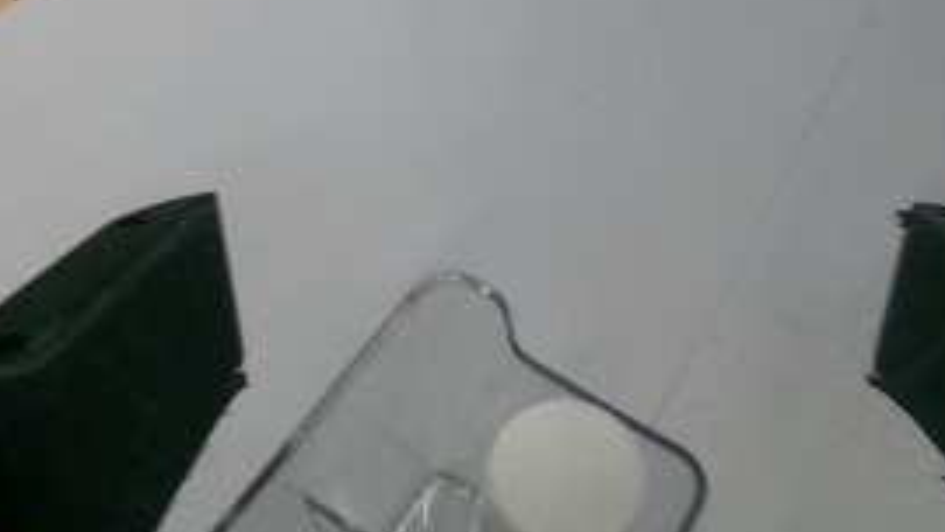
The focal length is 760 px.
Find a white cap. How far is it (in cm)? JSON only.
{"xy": [565, 474], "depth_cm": 12.2}
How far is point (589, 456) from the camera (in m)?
0.124
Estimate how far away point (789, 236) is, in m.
0.278
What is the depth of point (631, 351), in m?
0.247
